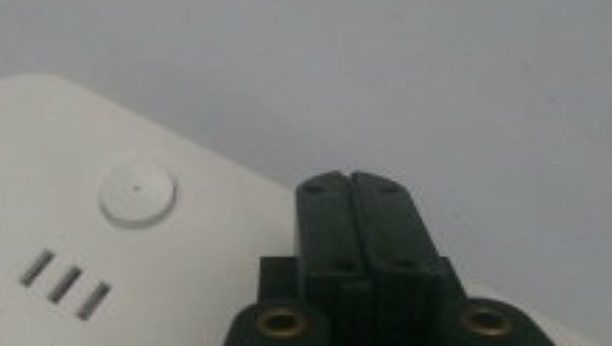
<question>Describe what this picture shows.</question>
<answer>A black gripper with its jaws together is in front of a white panel that has a raised round knob or button and three slots, against a plain grey surface.</answer>
<question>How much farther from the camera is the surface at x=523, y=121 than the surface at x=20, y=210 in cm? Answer in JSON.</question>
<answer>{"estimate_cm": 6.9}</answer>
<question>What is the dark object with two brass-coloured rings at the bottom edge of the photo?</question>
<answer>A robot gripper</answer>
<question>Find the real distance, not the image one, between the surface at x=104, y=205 and the round button at x=138, y=193. Report lengths in cm. Answer in JSON.</question>
<answer>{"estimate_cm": 0.7}</answer>
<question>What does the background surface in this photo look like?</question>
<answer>It is a plain, smooth, greyish surface.</answer>
<question>The surface at x=280, y=171 or the surface at x=238, y=221: which one is nearer the camera? Answer in JSON.</question>
<answer>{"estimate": "surface at x=238, y=221"}</answer>
<question>does the round button at x=138, y=193 exceed 8 centimeters in distance from the camera
Answer in JSON.</question>
<answer>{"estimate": true}</answer>
